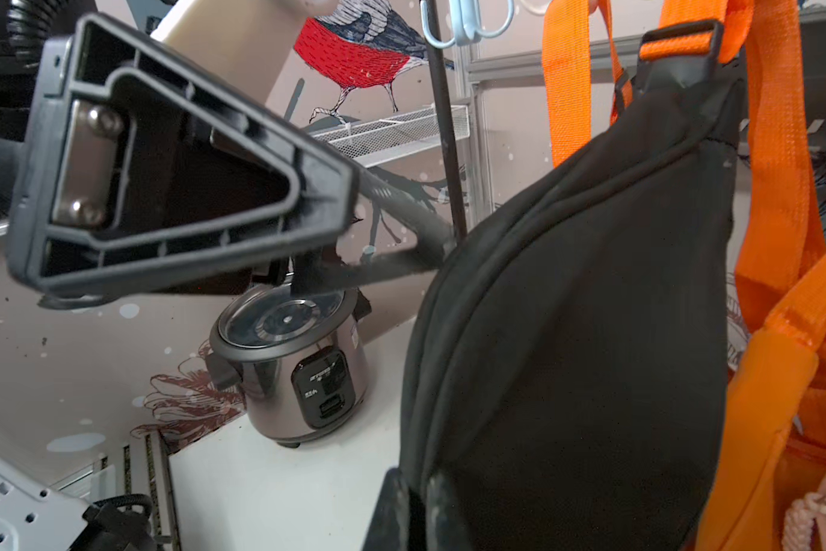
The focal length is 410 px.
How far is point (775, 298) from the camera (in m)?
0.254
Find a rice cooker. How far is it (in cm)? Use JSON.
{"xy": [285, 340], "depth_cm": 50.3}
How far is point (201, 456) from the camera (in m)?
0.604
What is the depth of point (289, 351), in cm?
49.8
